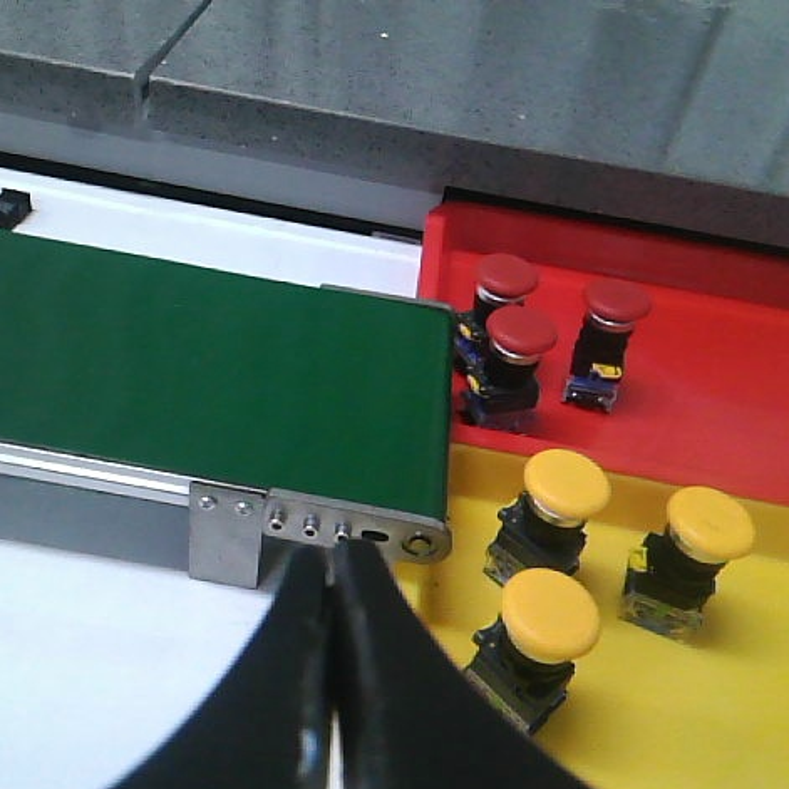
Checking the yellow button seen at (548, 612) against the red tray seen at (746, 386), the farther from the camera turns out to be the red tray.
The distance from the camera to the round red mushroom-head button seen at (623, 302) is 18.4in.
From the image, the width of the round red mushroom-head button seen at (623, 302) is estimated at 1.4in.
The yellow button seen at (548, 612) has a width of 1.4in.
